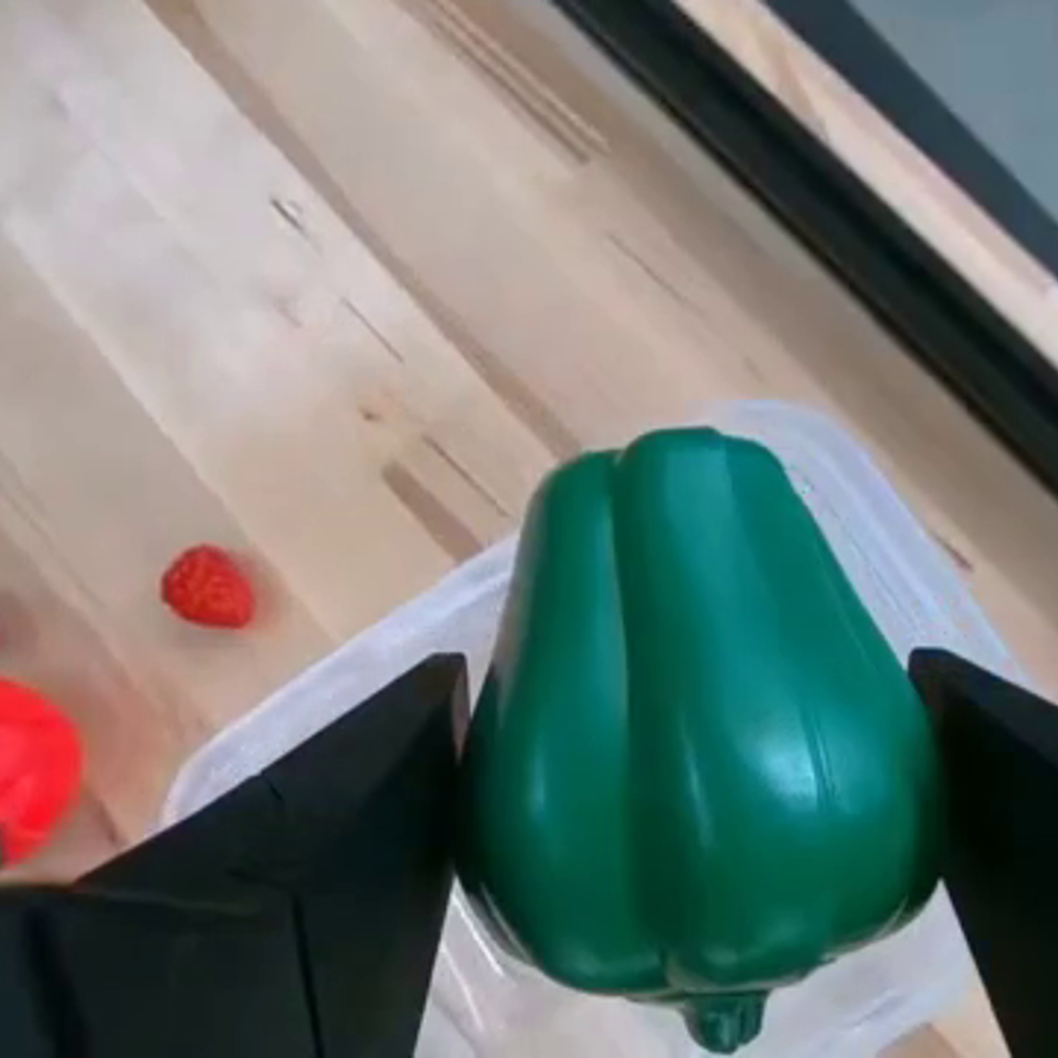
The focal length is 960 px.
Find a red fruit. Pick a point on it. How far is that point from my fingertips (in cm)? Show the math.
Where the fingertips would meet: pixel (702, 693), depth ≈ 10.9 cm
Red fruit: pixel (210, 592), depth ≈ 28.4 cm
Ahead = object depth − fingertip depth = 28.4 − 10.9 = 17.5 cm
Right of the fingertips ≈ -12.9 cm
Down from the fingertips ≈ 0.0 cm
Straight-line distance = √(ahead² + right² + down²) = √(17.5² + (-12.9)² + 0.0²) = 21.7 cm
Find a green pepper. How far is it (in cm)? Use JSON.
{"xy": [697, 812], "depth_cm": 7.8}
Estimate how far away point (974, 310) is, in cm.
27.1
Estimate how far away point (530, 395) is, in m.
0.30
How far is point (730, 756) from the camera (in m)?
0.08
